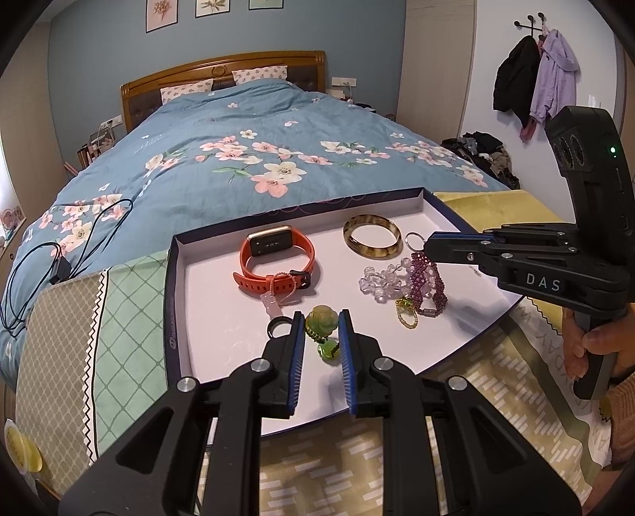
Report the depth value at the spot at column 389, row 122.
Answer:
105.3 centimetres
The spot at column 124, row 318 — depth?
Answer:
16.6 centimetres
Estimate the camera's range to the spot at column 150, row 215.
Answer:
36.7 centimetres
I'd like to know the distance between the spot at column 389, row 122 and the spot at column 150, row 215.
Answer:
111.8 centimetres
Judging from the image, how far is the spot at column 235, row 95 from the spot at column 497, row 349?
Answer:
190.7 centimetres
